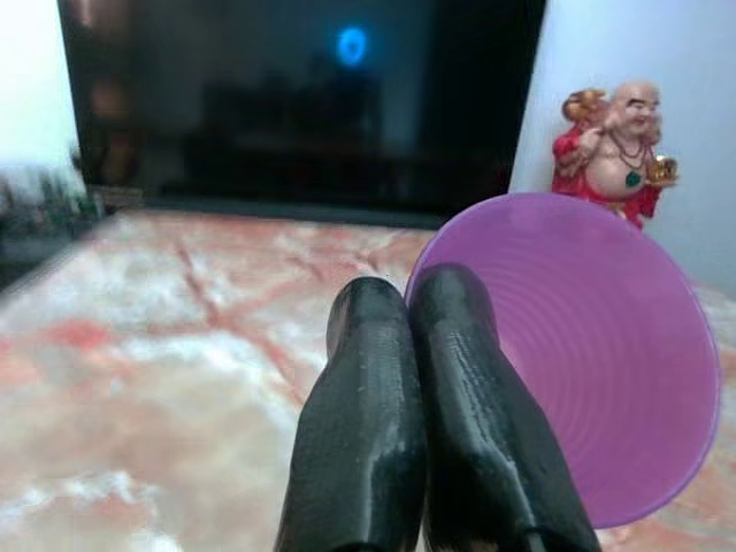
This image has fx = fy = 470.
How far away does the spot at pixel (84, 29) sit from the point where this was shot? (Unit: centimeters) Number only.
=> 100.9
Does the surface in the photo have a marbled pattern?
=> Yes, the surface has a marbled pattern.
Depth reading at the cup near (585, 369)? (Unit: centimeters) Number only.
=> 13.7
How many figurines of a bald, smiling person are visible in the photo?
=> There is one such figurine.
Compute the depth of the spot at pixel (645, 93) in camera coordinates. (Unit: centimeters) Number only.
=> 117.2
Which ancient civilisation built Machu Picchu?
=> The Inca civilisation
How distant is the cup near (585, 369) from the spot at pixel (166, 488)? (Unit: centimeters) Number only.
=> 25.3
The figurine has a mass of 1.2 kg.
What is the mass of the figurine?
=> The mass of the figurine is 1.2 kg.
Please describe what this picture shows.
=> Two black gripper fingers hold the rim of a purple cup above a marbled surface, with a dark screen and a smiling figurine in red in the background.
